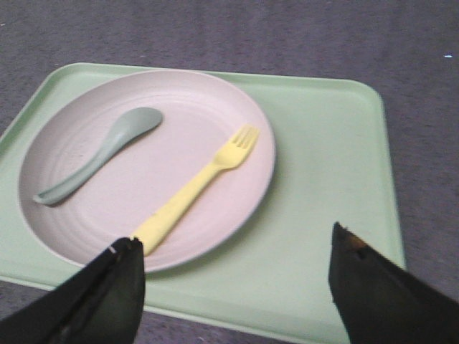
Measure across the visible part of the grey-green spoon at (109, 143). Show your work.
Physical span: about 14.1 cm
Opposite edges: (37, 201), (153, 109)
Apparent span = sqrt((153 - 37)^2 + (201 - 109)^2) = 148 px
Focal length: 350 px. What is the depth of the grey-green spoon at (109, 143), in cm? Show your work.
Depth = focal length * physical span / apparent span = 350 * 14.1 / 148 = 33.3 cm
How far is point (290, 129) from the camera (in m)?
0.357
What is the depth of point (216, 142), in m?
0.350
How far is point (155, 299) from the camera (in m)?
0.260
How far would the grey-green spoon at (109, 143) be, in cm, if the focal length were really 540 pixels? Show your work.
Depth = focal length * physical span / apparent span = 540 * 14.1 / 148 = 51.4 cm
